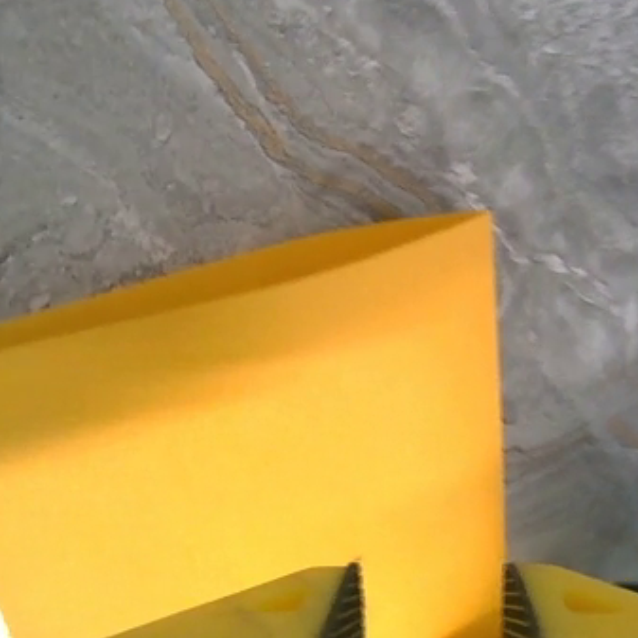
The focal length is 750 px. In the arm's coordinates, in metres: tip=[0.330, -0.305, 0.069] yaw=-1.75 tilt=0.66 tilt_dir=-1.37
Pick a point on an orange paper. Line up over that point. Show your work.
Orange paper: pixel (154, 447)
Where the gripper would land: (272, 476)
Error right in the picture ~ -0.019 m
Error up in the picture ~ 0.010 m
Picture right, in the arm's axes = (cos(yaw), sin(yaw)) = (cos(-1.75), sin(-1.75)) = (-0.178, -0.984)
Picture up, in the arm's axes = (-sin(yaw), cos(yaw)) = (0.984, -0.178)
Move = error right * picture right + error up * picture up = -0.019 * (-0.178, -0.984) + 0.010 * (0.984, -0.178) = (0.013, 0.017) m
Goal = tip + move = (0.330, -0.305) + (0.013, 0.017) = (0.343, -0.288) m
Distance to move = sqrt(0.013**2 + 0.017**2) = 0.021 m
Already lined up (within 0.02 m)? 0.021 >= 0.02, so no
